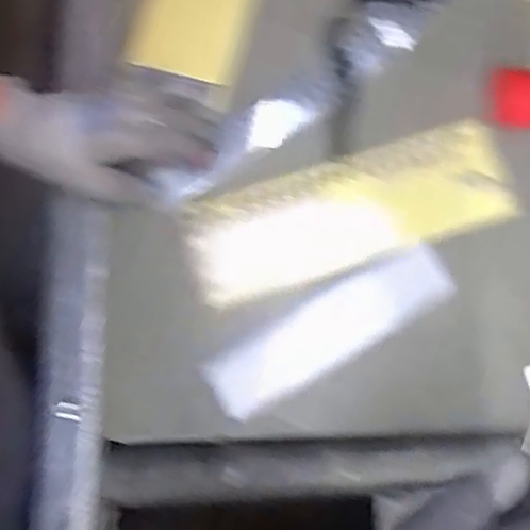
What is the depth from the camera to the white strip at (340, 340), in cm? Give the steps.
Edge pixels: (217, 399), (441, 260)
Physical size parallel to the image plane ≈ 20.8 cm
Apparent size = √((441 − 217)² + (399 − 260)²) = 264 px
Focal length ≈ 760 px
Depth = focal length × physical size / apparent size = 760 × 20.8 / 264 = 59.9 cm
